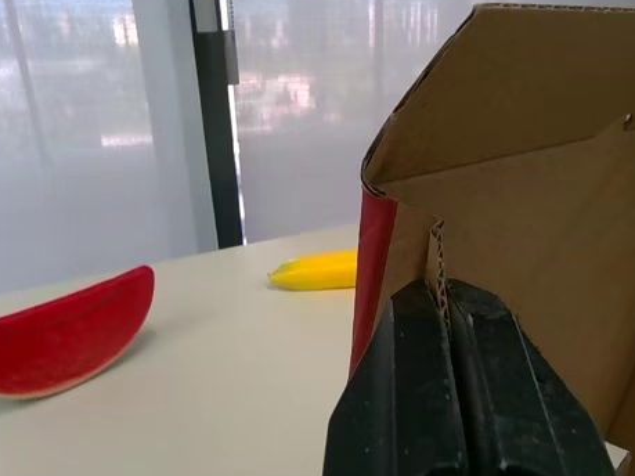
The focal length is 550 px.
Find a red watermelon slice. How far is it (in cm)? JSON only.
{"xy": [50, 336], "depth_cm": 37.8}
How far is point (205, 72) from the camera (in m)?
0.724
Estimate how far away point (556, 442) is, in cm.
6.0
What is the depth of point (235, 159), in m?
0.797
